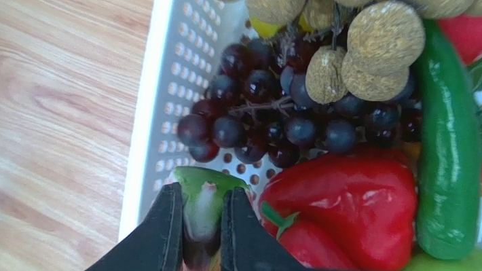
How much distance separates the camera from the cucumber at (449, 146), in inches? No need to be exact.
Roughly 8 inches
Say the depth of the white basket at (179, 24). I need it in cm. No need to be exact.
Roughly 24 centimetres
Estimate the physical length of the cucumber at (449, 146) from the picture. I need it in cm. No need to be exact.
Roughly 11 centimetres
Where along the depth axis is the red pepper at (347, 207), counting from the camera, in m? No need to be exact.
Roughly 0.24 metres
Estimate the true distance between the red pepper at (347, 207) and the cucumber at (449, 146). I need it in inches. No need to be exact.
Roughly 2 inches
